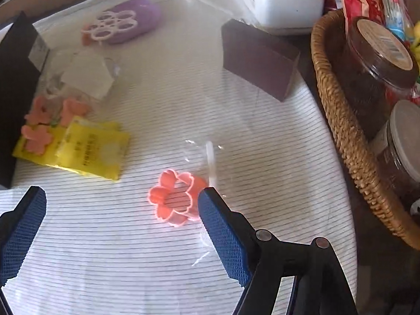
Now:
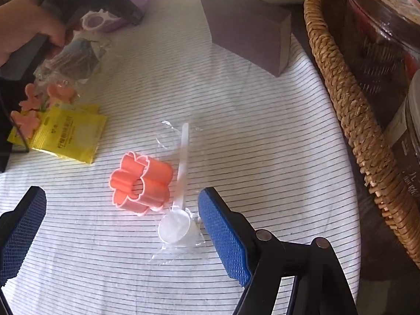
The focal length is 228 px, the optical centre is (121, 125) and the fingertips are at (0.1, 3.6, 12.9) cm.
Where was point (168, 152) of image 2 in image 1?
[196, 168]
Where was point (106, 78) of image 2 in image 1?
[121, 96]
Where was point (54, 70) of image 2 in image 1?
[67, 84]
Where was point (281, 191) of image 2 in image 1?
[291, 197]
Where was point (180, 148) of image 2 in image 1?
[207, 164]
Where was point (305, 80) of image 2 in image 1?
[304, 105]
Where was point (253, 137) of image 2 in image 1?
[266, 153]
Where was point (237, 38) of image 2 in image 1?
[249, 67]
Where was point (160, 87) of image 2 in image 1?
[178, 107]
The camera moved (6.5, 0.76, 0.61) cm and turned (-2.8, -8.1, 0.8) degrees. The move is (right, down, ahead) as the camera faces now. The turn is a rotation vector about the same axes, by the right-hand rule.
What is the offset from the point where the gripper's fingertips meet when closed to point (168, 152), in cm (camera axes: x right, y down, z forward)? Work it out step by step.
Same point in image 1: (196, 168)
Lens distortion: small
With the camera's turn undone = (196, 168) rotated by (2.8, 8.1, -0.8) degrees = (233, 157)
Shift in x = 233 - 168 = 65 px
Pixels from centre = 233 - 121 = 112 px
Depth = (focal length · move right - pixels from centre · move ahead) / shift = (228 · 6.5 - 112 · 0.61) / 65 = (1482 - 68.32) / 65 = 1413.68 / 65 = 21.7 cm
Right of the camera = (x - centre x) · depth / focal length = (168 - 121) · 21.7 / 228 = 4.5 cm
Down from the camera = (y - centre y) · depth / focal length = (152 - 125) · 21.7 / 228 = 2.6 cm
From the fingertips = (right, down, depth) - fingertips = (4.5, 2.6, 21.7) - (0.1, 3.6, 12.9) = (4.4, -1.0, 8.8) cm
If I closed now, would that point be between the fingertips? no
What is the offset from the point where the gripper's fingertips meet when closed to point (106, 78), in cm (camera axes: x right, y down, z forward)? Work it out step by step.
Same point in image 1: (121, 96)
Lens distortion: small
With the camera's turn undone = (121, 96) rotated by (2.8, 8.1, -0.8) degrees = (153, 84)
Shift in x = 153 - 106 = 47 px
Pixels from centre = 153 - 121 = 32 px
Depth = (focal length · move right - pixels from centre · move ahead) / shift = (228 · 6.5 - 32 · 0.61) / 47 = (1482 - 19.52) / 47 = 1462.48 / 47 = 31.1 cm
Right of the camera ≈ -2.2 cm
Down from the camera ≈ -6.5 cm
From the fingertips = (right, down, depth) - fingertips = (-2.2, -6.5, 31.1) - (0.1, 3.6, 12.9) = (-2.3, -10.1, 18.2) cm
If I closed now, would that point be between the fingertips? no
